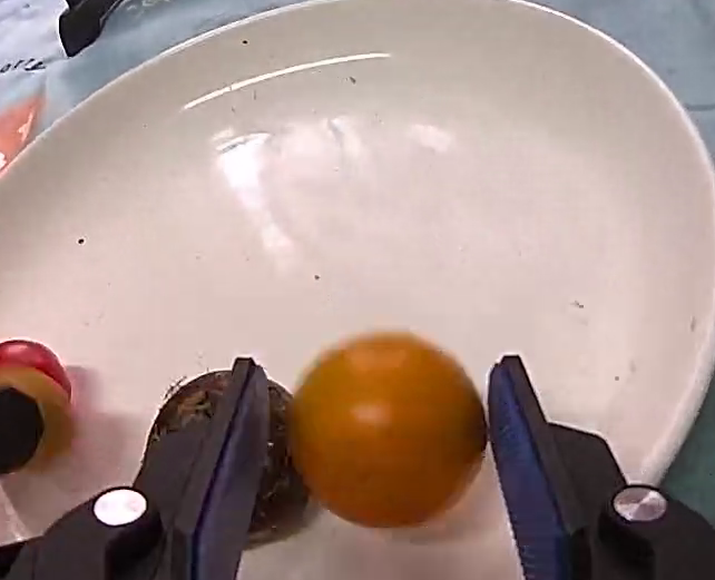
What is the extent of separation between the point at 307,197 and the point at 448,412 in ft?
0.44

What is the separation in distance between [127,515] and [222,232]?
16.4cm

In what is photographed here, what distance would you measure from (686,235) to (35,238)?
0.23 m

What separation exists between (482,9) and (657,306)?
136 millimetres

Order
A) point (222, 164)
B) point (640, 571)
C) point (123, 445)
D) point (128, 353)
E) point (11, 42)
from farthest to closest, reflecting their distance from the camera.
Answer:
point (11, 42) → point (222, 164) → point (128, 353) → point (123, 445) → point (640, 571)

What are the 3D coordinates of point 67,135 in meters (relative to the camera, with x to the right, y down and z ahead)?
(-0.121, -0.061, 0.262)

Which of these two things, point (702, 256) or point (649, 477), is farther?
point (702, 256)

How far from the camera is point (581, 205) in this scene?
189 millimetres

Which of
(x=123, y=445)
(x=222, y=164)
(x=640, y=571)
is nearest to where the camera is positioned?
(x=640, y=571)

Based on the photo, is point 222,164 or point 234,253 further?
point 222,164

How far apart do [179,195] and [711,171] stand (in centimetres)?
18.7

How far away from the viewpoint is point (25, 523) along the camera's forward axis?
17.3cm

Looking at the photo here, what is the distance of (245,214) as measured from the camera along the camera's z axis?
0.24 meters

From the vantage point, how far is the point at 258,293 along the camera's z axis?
0.692 feet

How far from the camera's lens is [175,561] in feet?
0.25

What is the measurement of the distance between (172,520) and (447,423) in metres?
0.05

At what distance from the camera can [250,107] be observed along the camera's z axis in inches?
10.74

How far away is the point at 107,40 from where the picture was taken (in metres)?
0.38

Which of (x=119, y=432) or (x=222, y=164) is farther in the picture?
(x=222, y=164)

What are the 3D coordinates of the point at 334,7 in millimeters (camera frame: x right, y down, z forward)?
(-10, -115, 263)

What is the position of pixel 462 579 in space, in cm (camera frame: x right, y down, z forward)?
(2.1, 6.1, 13.3)

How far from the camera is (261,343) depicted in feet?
0.65

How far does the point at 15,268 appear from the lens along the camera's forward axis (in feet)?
0.79
